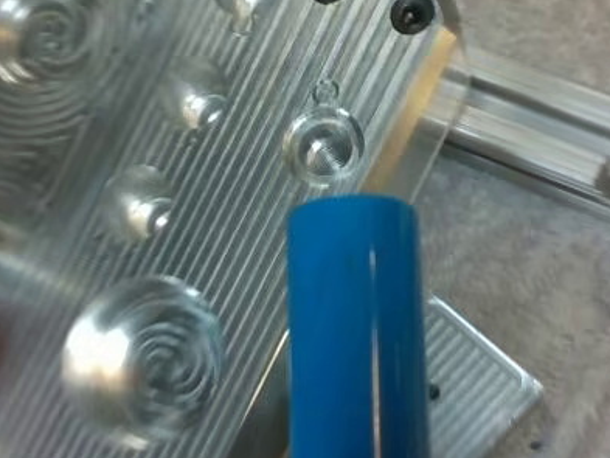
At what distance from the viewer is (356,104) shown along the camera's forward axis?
0.22 m

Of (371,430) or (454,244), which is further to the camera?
(454,244)

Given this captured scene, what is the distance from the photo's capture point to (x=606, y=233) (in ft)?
0.85

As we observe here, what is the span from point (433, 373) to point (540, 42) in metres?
0.10

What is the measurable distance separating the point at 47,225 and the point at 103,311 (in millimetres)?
27

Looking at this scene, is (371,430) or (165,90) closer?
(371,430)

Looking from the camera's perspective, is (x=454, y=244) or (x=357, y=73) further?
(x=454, y=244)

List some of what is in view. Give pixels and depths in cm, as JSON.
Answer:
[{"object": "blue cylinder", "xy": [357, 374], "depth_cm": 9.0}]

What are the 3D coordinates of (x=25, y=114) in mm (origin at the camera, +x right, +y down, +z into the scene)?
(-71, -29, 246)

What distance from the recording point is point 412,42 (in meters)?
0.22

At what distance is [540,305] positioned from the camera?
259 mm

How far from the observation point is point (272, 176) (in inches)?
8.86

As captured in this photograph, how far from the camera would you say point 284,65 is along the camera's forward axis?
0.23 meters

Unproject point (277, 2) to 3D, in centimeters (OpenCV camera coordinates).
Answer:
(-0.7, -5.5, 23.4)

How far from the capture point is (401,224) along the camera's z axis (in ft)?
0.32

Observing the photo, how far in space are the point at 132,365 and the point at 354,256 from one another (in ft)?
0.48

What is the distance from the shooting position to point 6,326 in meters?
0.23

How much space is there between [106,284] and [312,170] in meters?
0.06
